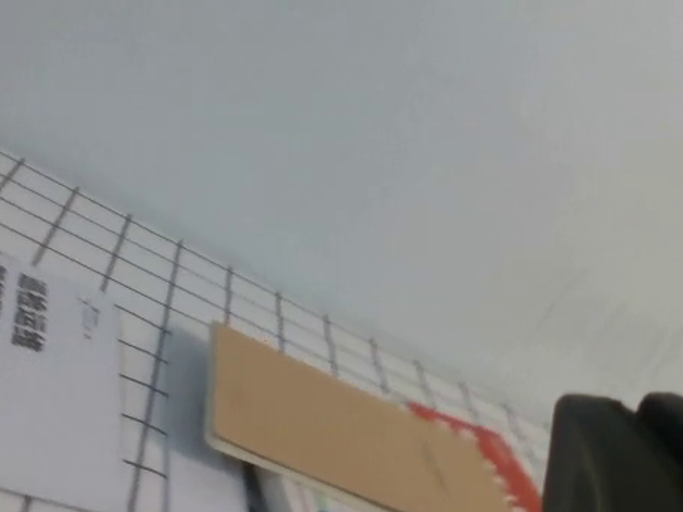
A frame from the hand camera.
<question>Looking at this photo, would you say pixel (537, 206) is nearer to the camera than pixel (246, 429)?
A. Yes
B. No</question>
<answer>B</answer>
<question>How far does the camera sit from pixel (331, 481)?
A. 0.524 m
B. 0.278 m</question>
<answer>A</answer>
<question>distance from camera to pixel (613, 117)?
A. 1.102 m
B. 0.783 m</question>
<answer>B</answer>
